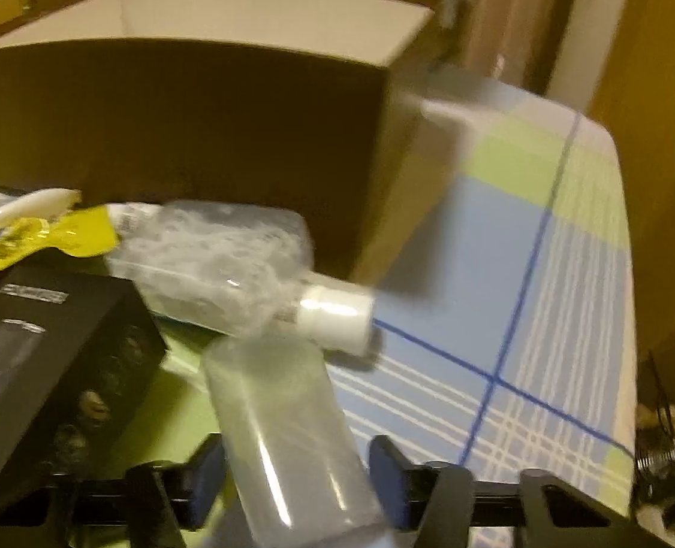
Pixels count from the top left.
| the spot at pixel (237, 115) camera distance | 18.0cm |
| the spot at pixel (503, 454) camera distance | 17.2cm |
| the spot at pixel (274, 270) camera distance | 17.4cm |
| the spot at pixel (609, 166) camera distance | 39.2cm |
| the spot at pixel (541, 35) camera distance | 104.0cm |
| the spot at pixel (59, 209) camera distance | 22.8cm |
